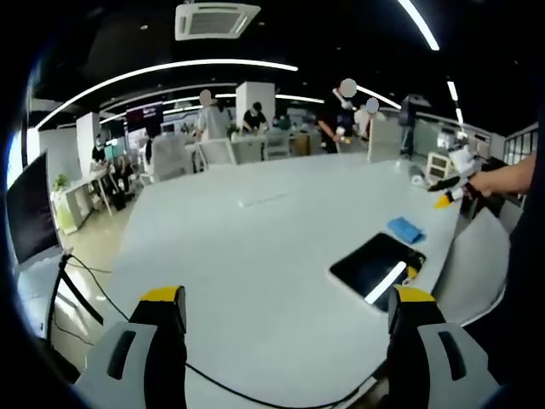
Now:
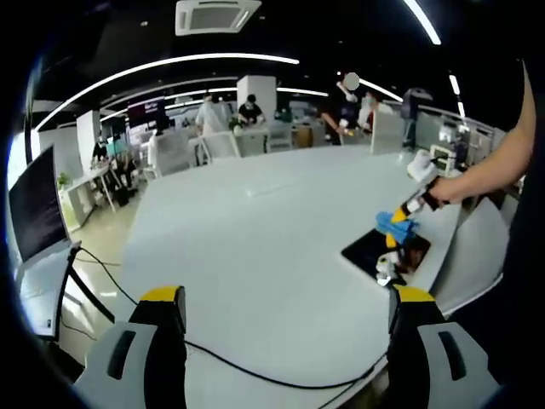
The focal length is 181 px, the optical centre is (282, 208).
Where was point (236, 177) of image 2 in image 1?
[230, 186]
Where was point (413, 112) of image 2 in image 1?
[411, 119]
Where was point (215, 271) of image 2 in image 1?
[205, 283]
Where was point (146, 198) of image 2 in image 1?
[139, 204]
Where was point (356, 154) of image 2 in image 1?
[353, 162]
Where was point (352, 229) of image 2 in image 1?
[346, 241]
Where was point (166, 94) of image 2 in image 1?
[165, 98]
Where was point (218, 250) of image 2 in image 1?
[208, 262]
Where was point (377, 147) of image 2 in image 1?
[374, 155]
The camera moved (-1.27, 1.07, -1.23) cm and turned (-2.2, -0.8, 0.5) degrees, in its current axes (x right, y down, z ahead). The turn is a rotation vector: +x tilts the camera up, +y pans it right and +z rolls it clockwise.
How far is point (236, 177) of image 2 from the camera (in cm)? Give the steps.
Match in image 1: (230, 186)
Lens distortion: small
Corrected for the turn = (230, 186) rotated by (2.2, 0.8, -0.5) degrees = (232, 179)
Parallax in x = 232 - 236 = -4 px, too small to triangulate
Depth ≈ 81.9 cm
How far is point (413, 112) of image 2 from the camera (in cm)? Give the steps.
Match in image 1: (411, 119)
Lens distortion: too large to triangulate
Depth ≈ 161.6 cm
